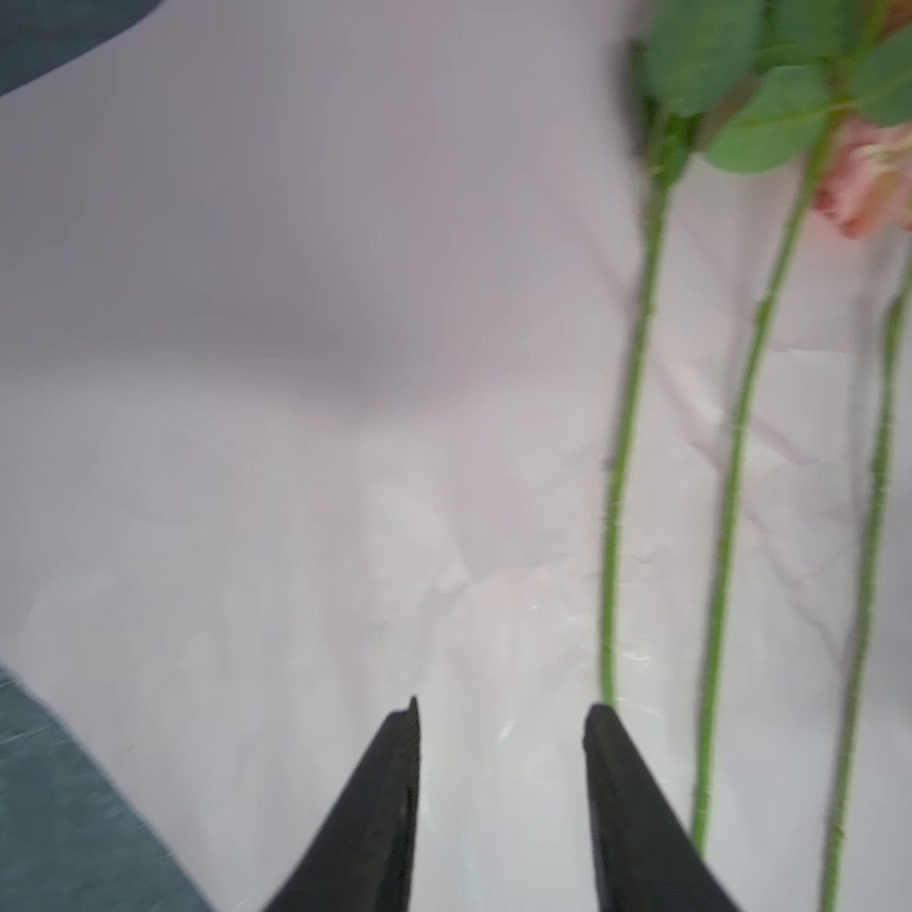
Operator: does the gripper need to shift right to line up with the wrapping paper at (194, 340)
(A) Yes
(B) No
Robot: (B) No
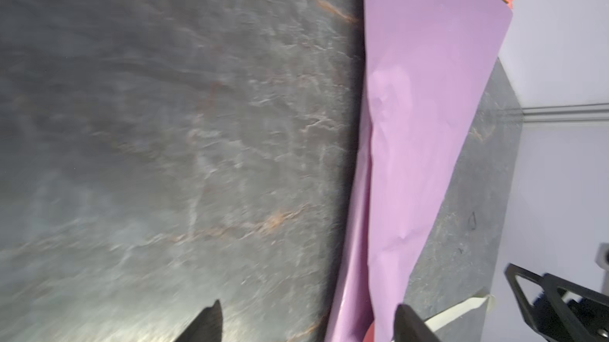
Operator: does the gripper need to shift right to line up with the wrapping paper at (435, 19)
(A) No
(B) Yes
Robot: (B) Yes
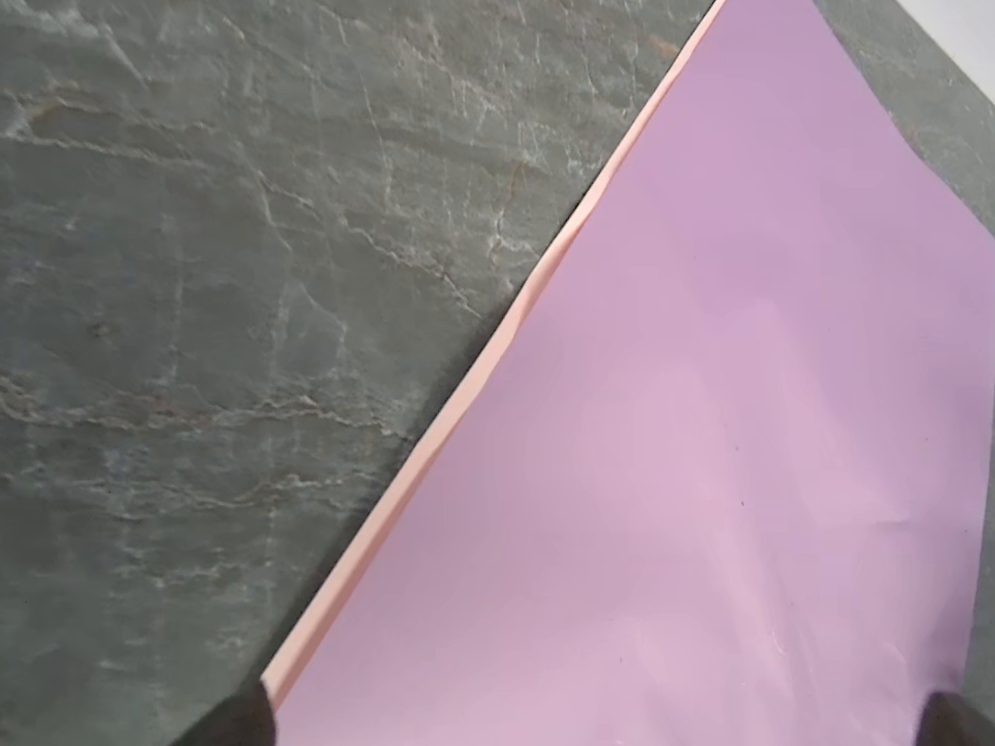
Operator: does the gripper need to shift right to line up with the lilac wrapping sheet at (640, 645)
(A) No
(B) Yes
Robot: (B) Yes
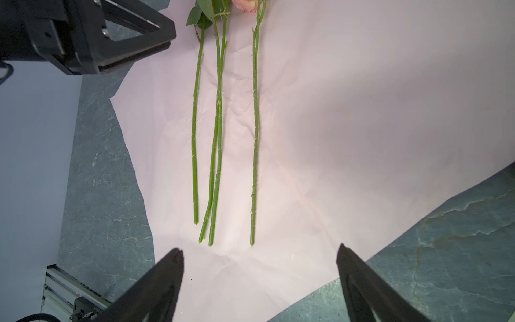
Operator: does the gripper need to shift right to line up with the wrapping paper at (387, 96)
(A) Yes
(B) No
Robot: (A) Yes
